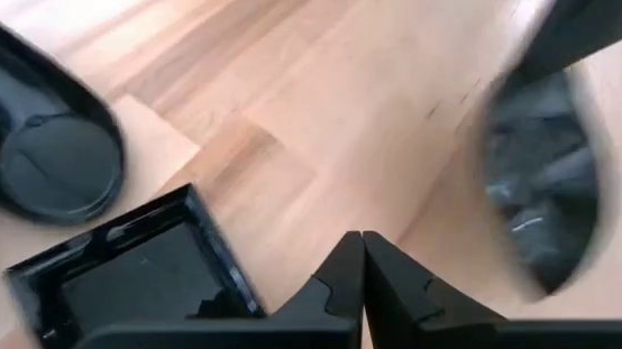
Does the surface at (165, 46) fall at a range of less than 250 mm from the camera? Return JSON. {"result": true}
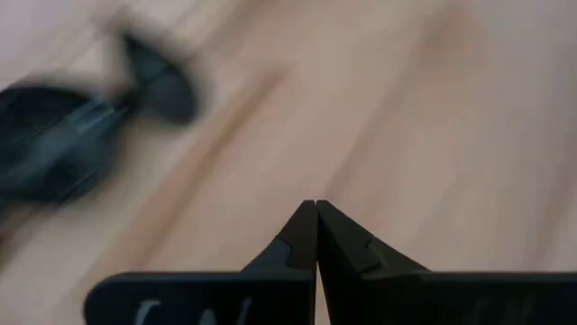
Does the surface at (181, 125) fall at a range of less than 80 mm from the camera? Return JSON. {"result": false}
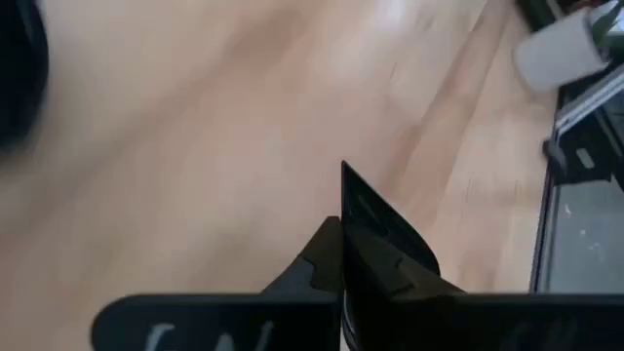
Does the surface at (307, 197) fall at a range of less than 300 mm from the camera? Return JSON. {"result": true}
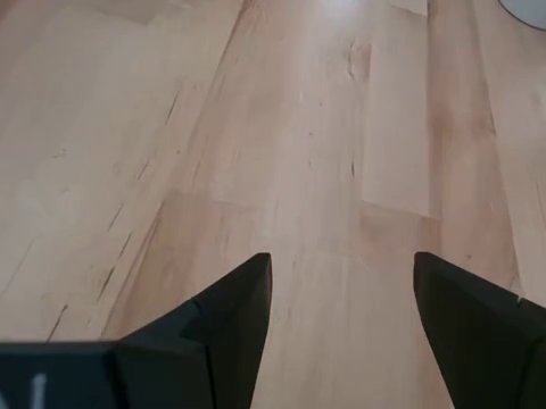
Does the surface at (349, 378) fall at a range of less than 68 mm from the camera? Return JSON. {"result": false}
